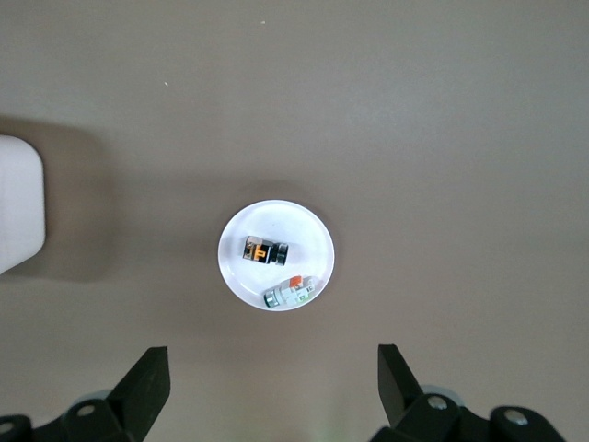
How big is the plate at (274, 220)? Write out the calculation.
True size ≈ 18.5 cm
Edge pixels: (218, 255), (333, 255)
Size in the image = 333 − 218 = 115 px
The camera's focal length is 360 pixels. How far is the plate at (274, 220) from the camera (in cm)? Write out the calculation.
Depth = focal length × true size / size in the image = 360 × 18.5 / 115 = 57.9 cm
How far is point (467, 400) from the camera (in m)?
0.636
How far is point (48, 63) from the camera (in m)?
0.527
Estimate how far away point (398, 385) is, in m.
0.117
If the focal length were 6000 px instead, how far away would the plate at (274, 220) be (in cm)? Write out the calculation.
Depth = focal length × true size / size in the image = 6000 × 18.5 / 115 = 965.2 cm
